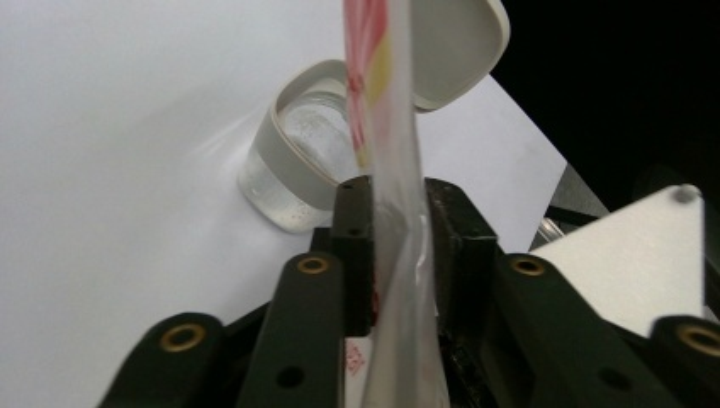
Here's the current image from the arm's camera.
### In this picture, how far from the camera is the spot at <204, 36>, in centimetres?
29.9

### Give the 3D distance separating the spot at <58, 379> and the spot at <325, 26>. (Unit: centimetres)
33.9

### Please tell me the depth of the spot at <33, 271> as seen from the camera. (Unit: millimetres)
206

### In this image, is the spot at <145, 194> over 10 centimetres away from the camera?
Yes.

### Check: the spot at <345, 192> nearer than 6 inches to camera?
Yes.

